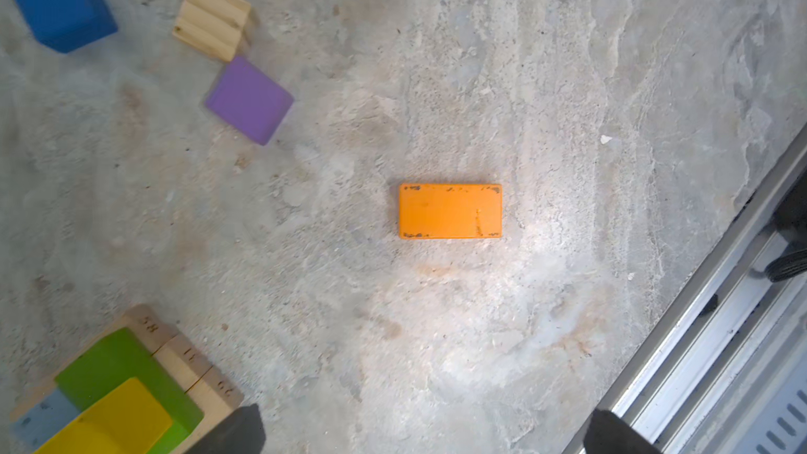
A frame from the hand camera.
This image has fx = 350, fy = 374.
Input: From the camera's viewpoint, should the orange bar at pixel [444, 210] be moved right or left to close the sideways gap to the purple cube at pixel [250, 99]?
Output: Left.
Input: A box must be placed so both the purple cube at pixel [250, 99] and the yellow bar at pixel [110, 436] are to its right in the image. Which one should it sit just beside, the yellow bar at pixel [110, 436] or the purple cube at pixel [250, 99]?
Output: The yellow bar.
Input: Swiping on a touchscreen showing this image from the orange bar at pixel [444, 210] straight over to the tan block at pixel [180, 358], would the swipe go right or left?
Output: Left.
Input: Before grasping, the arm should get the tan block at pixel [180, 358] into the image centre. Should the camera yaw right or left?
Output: Left.
